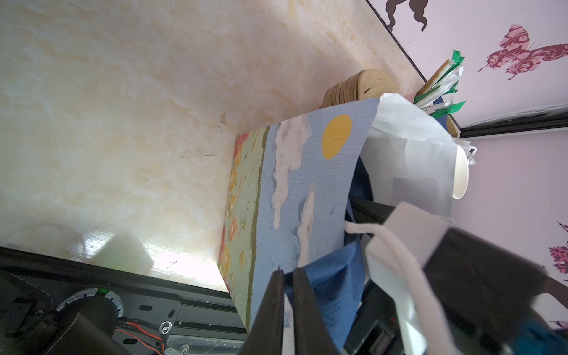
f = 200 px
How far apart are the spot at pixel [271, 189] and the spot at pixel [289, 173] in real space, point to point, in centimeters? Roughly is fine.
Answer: They're about 3 centimeters apart.
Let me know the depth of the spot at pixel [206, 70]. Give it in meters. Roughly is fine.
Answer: Close to 0.32 meters.
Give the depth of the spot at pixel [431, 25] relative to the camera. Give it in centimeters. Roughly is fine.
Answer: Looks like 56 centimeters.
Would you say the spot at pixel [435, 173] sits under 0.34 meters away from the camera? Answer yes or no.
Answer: Yes
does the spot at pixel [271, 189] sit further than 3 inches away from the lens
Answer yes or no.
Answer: Yes
